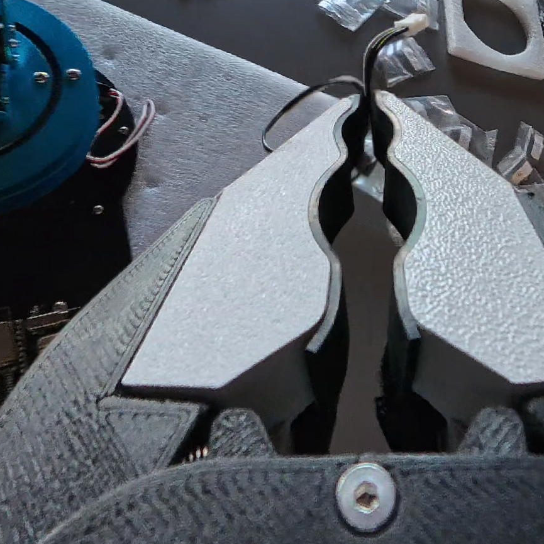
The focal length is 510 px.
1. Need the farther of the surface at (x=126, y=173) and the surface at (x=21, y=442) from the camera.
the surface at (x=126, y=173)
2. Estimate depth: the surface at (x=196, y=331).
approximately 7.9 centimetres
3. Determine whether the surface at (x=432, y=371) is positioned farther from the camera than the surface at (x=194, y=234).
no
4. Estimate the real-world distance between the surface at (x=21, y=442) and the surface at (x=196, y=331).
approximately 2.2 centimetres
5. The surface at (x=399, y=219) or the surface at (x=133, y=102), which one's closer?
the surface at (x=399, y=219)
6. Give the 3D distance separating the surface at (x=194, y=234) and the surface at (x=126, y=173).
approximately 27.0 centimetres
